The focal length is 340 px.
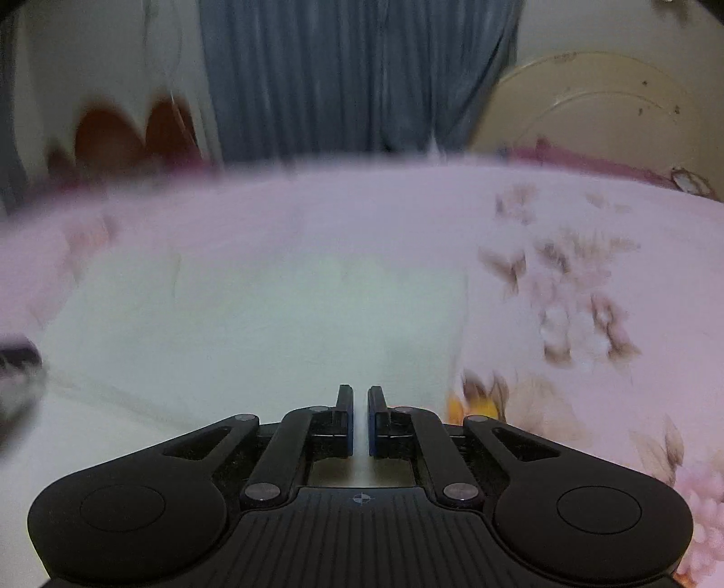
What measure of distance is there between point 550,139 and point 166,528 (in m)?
1.649

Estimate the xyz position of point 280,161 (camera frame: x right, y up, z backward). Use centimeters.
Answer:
(-37.7, 69.5, -140.2)

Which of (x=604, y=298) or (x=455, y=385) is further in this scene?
(x=604, y=298)

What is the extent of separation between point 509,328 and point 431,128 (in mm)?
1308

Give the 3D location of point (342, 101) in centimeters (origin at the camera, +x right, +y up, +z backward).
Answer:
(-8.4, 88.0, -119.9)

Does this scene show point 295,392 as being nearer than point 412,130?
Yes

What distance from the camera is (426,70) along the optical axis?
1089 millimetres

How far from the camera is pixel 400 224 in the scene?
321mm

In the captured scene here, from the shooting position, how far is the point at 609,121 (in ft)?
3.413

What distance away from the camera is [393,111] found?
1219mm

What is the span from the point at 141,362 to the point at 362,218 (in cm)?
24.4

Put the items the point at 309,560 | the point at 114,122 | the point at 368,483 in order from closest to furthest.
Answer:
the point at 309,560 → the point at 368,483 → the point at 114,122

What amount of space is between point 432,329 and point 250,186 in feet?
1.054

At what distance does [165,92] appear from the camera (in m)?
1.162

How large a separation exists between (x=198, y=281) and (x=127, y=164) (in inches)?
71.20

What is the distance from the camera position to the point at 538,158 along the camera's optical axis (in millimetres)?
1185

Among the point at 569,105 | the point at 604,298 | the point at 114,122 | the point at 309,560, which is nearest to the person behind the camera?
the point at 309,560

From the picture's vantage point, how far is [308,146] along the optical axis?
4.445 ft

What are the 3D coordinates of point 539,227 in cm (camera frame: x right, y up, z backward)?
(18.6, 8.9, -31.1)

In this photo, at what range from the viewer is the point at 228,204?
1.232 feet

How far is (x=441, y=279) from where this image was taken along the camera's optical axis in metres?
0.260

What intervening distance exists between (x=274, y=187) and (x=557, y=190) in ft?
1.221
